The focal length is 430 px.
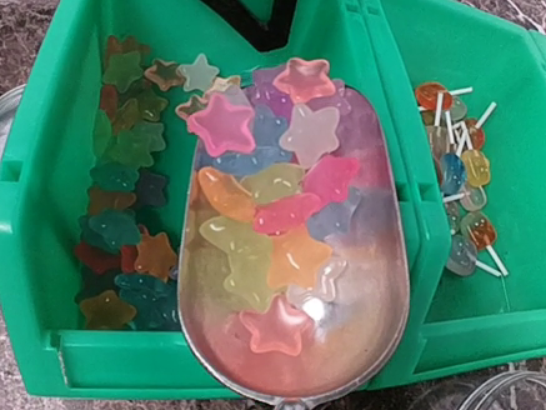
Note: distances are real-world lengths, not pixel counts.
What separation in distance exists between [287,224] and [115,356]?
0.069 m

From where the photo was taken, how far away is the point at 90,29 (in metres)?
0.148

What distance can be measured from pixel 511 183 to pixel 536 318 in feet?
0.290

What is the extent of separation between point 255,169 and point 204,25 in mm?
119

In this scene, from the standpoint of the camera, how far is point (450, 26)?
0.203m

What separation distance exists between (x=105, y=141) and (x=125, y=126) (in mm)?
13

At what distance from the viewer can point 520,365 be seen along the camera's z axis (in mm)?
217

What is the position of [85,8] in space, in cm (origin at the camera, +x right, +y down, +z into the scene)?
(-7.0, -7.2, 13.7)

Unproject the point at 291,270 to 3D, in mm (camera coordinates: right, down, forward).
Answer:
(4, 16, 102)

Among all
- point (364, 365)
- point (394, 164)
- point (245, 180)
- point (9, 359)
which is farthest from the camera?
point (9, 359)

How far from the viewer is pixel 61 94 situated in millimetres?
124

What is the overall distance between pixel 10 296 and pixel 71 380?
1.48 inches

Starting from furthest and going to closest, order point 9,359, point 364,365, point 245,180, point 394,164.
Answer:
point 9,359
point 394,164
point 245,180
point 364,365

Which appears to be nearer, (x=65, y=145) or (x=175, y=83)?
(x=65, y=145)

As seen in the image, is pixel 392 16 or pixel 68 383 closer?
pixel 68 383

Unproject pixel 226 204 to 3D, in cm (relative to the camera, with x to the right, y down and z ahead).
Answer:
(-1.2, 0.0, 10.9)

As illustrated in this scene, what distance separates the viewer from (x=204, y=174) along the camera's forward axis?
11.4cm

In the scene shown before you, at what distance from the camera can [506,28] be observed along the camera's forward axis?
202mm

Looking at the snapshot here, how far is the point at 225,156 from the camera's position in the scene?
0.384 feet

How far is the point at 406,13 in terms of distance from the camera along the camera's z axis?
196mm

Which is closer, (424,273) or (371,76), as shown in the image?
(424,273)

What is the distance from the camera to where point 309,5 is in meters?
0.196

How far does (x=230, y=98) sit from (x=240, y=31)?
3.14 inches
